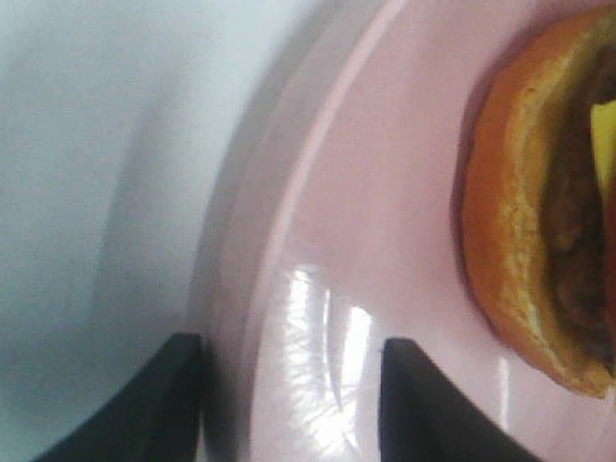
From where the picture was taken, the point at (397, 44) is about 0.148m away.
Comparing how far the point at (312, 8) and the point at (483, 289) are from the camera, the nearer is the point at (312, 8).
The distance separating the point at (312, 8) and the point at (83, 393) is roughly 0.085m.
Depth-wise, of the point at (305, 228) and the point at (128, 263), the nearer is the point at (128, 263).
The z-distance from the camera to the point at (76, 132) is 0.106m.
